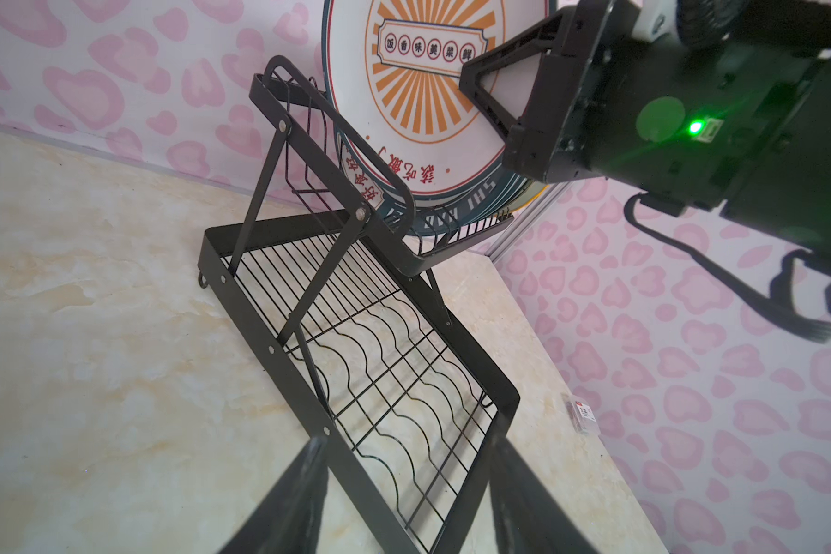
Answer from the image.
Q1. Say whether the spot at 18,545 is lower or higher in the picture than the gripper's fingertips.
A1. Lower.

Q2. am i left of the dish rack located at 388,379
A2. No.

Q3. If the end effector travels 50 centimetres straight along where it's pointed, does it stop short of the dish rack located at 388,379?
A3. No.

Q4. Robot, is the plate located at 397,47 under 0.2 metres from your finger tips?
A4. No.

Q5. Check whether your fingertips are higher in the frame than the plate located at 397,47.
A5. No.

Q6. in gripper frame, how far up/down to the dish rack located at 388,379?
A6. Down by 22.3 centimetres.

